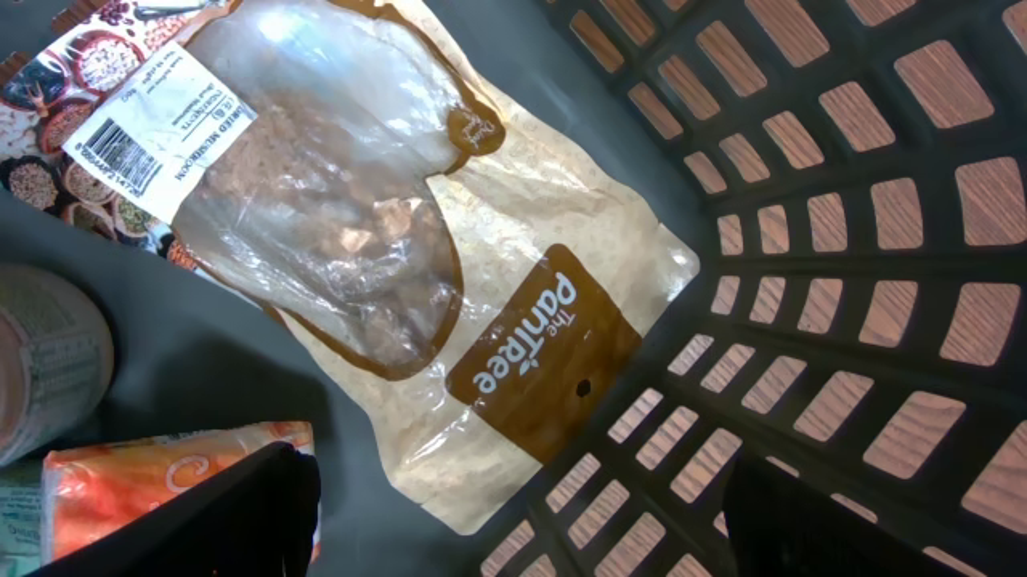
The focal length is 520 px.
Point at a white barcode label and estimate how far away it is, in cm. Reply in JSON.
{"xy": [153, 137], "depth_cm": 16.5}
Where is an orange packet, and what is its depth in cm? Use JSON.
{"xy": [145, 465], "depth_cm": 15.7}
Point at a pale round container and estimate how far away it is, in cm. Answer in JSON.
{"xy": [39, 347], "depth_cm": 15.1}
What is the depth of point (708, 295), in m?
0.22
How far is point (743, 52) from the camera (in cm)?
15.5
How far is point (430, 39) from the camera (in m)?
0.20
